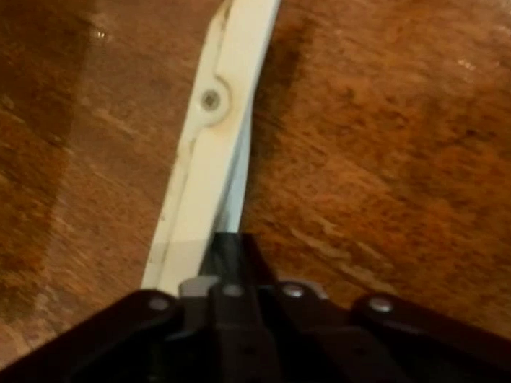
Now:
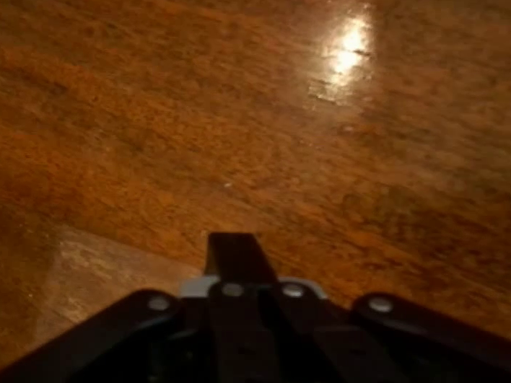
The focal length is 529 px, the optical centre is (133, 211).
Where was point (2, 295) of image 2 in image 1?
[18, 2]
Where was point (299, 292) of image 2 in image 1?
on the gripper
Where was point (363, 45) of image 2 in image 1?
out of view
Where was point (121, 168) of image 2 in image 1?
out of view
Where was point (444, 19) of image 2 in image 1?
out of view
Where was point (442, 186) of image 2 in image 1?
out of view
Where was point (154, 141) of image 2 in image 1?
out of view
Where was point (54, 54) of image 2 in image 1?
out of view
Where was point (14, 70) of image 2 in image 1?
out of view
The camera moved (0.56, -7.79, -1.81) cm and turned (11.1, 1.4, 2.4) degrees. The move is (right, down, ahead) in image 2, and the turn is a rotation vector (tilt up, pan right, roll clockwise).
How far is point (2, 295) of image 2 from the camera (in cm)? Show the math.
In image 1: (18, 2)
Lens distortion: small
Without the rotation = (18, 2) rotated by (-11.1, -1.4, -2.4) degrees = (5, 117)
Disparity in y = 117 - 295 = -178 px
Pixels from centre = 117 - 211 = -94 px
Depth = (focal length × move down - pixels from centre × move ahead) / disparity = (529 × (-7.79) - (-94) × (-1.81)) / (-178) = (-4120.91 - 170.14) / (-178) = -4291.05 / (-178) = 24.1 cm
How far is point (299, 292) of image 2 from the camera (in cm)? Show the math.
In image 1: it moves with the camera, so can't triangulate
Estimated depth ≈ 12.8 cm
